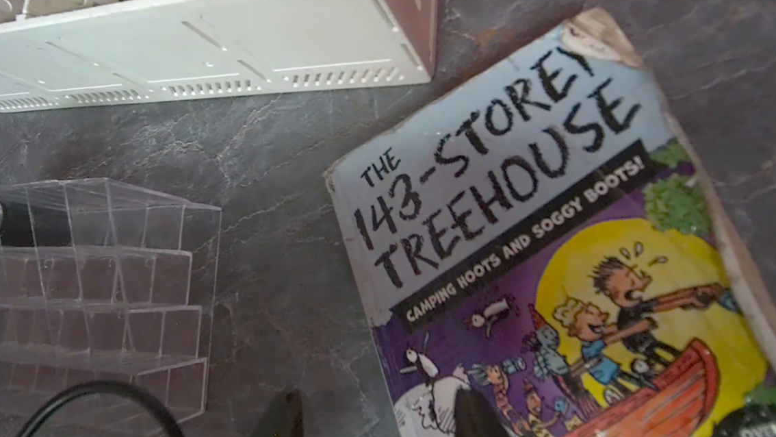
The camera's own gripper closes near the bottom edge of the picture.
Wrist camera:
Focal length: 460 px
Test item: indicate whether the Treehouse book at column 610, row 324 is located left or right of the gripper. In the photo, the Treehouse book at column 610, row 324 is found to the right of the gripper.
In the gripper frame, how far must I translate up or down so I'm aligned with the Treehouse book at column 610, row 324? The TCP, moving up or down in gripper coordinates to center on the Treehouse book at column 610, row 324, needs to go 2.2 cm down.
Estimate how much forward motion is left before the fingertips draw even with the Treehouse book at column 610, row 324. In the pointing direction, the distance still to close between the jaws and the Treehouse book at column 610, row 324 is 4.7 cm.
